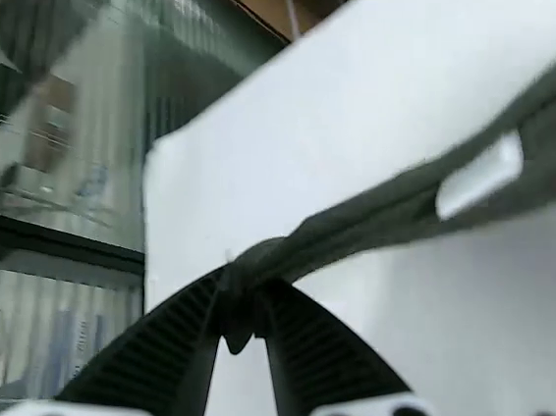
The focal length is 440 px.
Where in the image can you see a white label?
[479, 174]

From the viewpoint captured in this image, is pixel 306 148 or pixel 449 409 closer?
pixel 449 409

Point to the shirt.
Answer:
(396, 207)

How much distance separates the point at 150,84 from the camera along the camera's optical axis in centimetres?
108.4

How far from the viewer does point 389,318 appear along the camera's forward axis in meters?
0.381

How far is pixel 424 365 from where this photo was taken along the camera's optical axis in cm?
35.3

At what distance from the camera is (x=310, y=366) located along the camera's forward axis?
0.091m

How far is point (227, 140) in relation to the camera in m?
0.594

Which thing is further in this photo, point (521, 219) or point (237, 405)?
point (237, 405)

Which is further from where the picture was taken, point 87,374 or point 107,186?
point 107,186

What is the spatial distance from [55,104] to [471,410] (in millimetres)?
844

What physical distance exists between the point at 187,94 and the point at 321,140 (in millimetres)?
777

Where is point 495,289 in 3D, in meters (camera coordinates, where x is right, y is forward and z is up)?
(0.162, 0.336, -0.061)

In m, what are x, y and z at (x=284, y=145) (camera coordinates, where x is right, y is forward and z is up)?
(0.007, 0.521, 0.073)

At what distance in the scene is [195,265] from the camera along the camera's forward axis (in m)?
0.564

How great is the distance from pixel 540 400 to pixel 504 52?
0.274m

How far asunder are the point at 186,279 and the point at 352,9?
0.383 metres

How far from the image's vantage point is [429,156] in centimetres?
39.8

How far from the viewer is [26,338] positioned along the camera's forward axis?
2.060 feet
